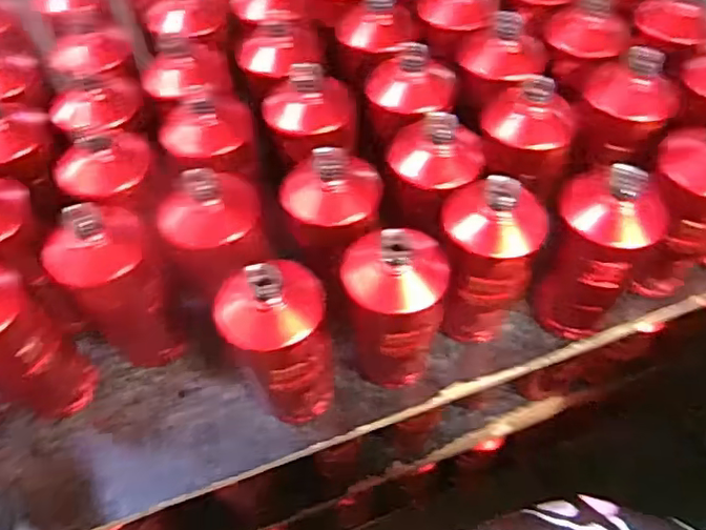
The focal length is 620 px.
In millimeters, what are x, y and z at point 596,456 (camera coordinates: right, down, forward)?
(420, 331, 1066)

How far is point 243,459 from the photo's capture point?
0.62 meters

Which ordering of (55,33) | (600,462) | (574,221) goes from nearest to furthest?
(574,221)
(55,33)
(600,462)

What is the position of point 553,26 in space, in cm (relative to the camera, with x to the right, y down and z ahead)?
(21.9, -26.0, 67.6)

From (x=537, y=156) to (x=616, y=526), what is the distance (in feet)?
1.10

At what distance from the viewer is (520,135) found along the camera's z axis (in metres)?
0.61

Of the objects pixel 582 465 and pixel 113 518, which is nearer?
pixel 113 518

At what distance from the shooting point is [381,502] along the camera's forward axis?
1.06 meters

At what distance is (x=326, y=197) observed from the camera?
547mm

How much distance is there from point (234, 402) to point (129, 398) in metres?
0.11

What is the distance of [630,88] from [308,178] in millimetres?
323

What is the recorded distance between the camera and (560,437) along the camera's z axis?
3.533 ft

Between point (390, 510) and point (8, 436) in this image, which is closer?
point (8, 436)

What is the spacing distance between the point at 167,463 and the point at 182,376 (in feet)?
0.29

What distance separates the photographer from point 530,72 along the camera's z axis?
0.65 meters

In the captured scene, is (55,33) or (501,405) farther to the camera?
(501,405)

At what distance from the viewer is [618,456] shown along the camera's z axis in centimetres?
107.8

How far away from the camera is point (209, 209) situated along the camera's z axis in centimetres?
52.8

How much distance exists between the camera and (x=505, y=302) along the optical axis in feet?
1.88

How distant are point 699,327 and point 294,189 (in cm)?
98.0

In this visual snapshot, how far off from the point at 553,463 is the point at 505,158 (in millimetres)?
682

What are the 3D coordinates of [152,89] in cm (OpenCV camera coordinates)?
(-21.0, -18.4, 64.8)

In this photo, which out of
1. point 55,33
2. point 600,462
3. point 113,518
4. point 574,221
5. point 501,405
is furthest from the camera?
point 600,462
